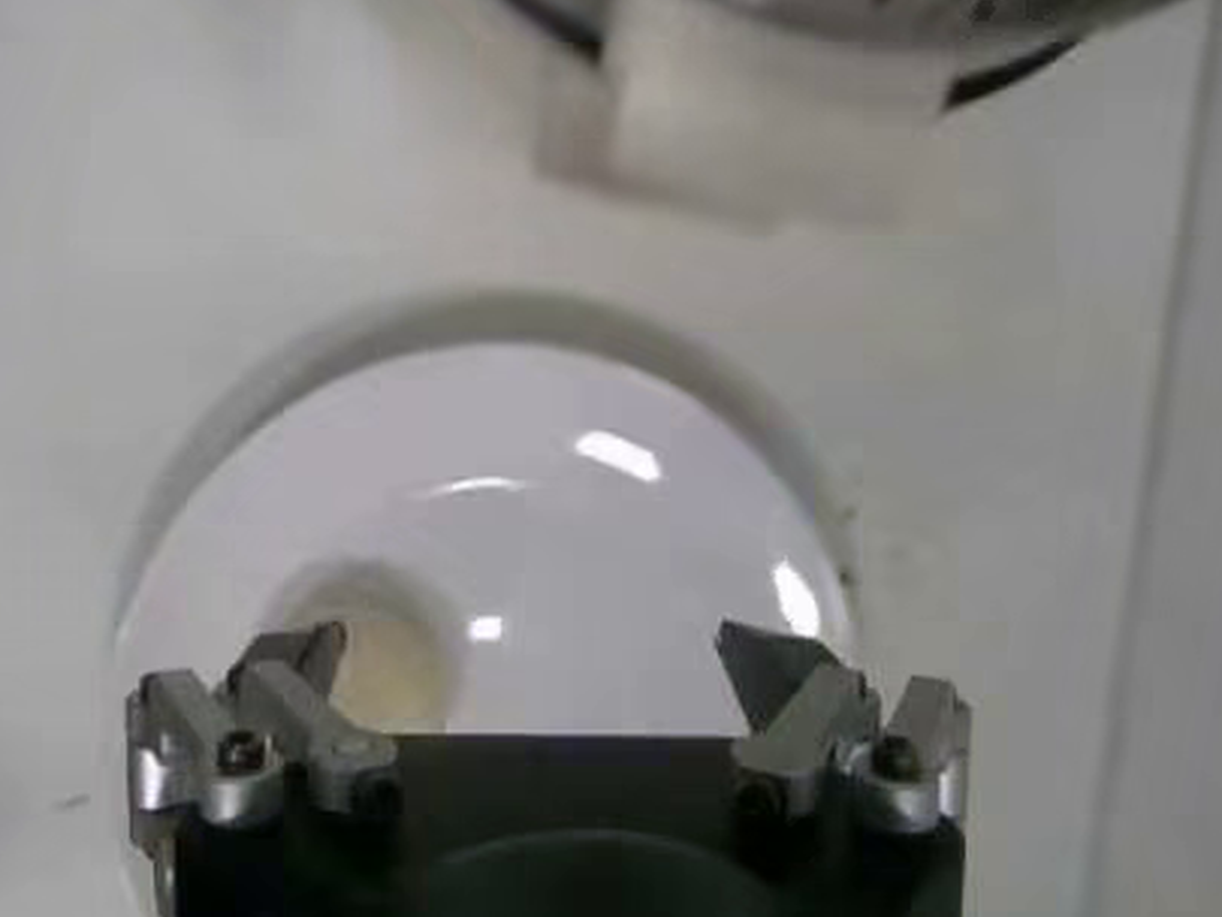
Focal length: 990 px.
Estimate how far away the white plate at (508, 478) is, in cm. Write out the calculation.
Real size ≈ 26.1 cm
Edge pixels: (164, 538), (819, 538)
Size in the image = 819 - 164 = 655 px
Distance = focal length × real size / size in the image = 990 × 26.1 / 655 = 39.4 cm
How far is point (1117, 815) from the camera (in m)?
0.46
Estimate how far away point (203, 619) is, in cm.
38.4
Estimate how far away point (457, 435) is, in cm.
39.5
